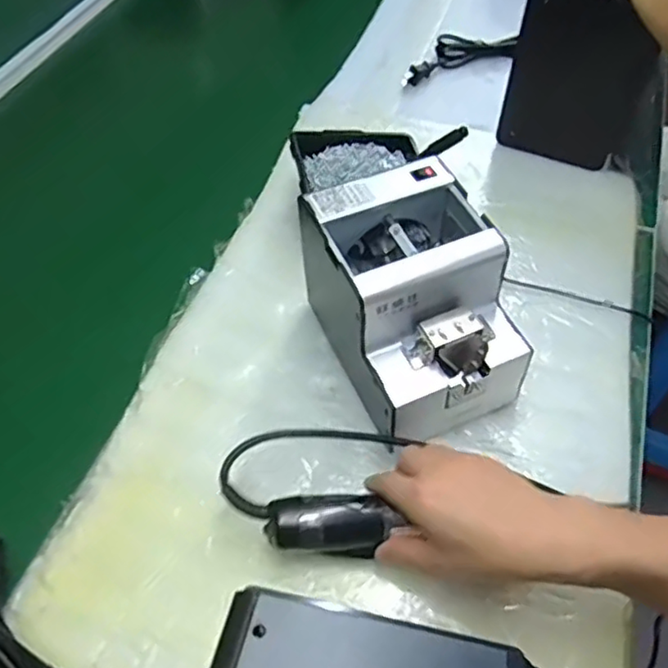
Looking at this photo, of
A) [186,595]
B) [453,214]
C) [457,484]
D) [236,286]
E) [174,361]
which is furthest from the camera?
[236,286]

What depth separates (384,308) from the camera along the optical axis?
47.8 cm

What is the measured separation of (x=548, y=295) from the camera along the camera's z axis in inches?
24.75

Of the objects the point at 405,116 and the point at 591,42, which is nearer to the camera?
the point at 591,42

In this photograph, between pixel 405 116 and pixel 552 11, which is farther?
pixel 405 116

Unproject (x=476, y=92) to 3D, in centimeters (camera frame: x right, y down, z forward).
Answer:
(20.1, -34.0, 90.9)

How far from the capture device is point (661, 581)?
0.375m

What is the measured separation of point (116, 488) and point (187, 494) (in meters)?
0.056

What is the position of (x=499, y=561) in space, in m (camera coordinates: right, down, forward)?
(0.103, 0.141, 0.394)

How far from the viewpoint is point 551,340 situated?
1.993 ft

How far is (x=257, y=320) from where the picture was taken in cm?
63.1

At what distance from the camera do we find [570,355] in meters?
0.600

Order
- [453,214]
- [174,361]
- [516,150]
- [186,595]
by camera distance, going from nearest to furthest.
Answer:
[186,595] → [453,214] → [174,361] → [516,150]

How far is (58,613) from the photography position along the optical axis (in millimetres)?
474

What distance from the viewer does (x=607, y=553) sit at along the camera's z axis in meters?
0.378

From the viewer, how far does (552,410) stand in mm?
570

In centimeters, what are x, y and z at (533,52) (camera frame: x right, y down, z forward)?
(22.1, -31.1, 70.7)

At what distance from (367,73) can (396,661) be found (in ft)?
2.626

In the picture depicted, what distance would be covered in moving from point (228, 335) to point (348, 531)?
0.235 m

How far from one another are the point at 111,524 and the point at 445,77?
718 millimetres

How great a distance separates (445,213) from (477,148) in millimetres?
285

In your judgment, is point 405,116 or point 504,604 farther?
point 405,116

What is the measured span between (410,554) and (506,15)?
90.3cm
